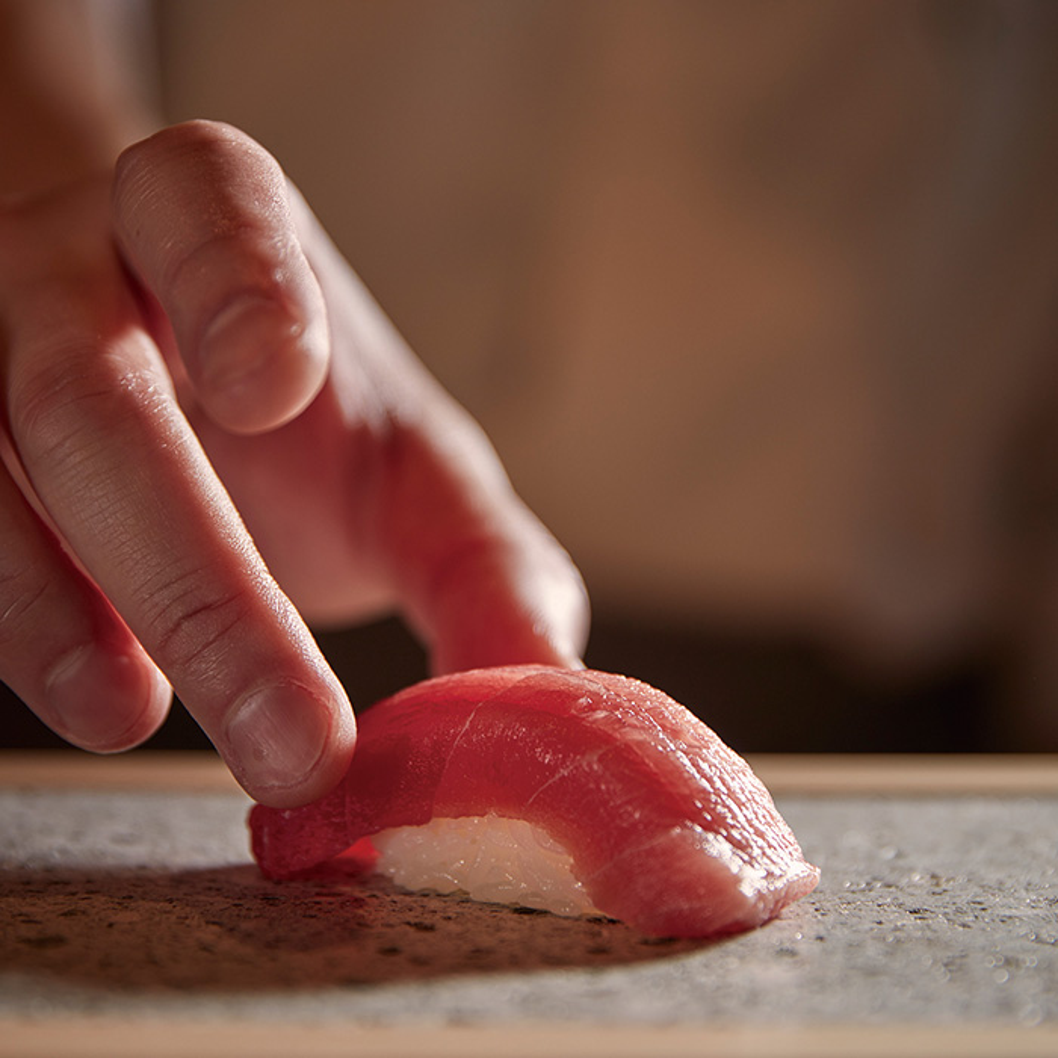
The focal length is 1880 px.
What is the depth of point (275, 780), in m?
0.220
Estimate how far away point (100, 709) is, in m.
0.237
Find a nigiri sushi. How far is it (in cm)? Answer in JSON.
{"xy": [553, 806], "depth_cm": 22.5}
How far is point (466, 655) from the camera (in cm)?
28.6
